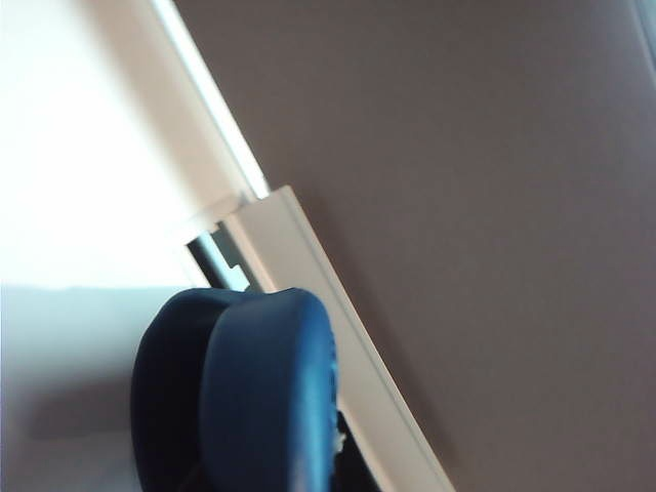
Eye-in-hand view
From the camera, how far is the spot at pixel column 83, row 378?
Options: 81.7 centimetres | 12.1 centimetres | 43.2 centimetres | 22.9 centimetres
22.9 centimetres
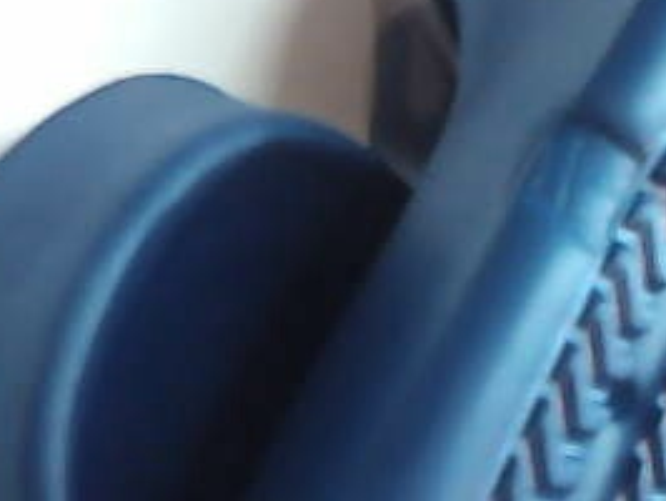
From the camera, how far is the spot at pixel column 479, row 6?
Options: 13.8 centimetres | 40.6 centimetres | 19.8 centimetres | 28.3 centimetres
13.8 centimetres
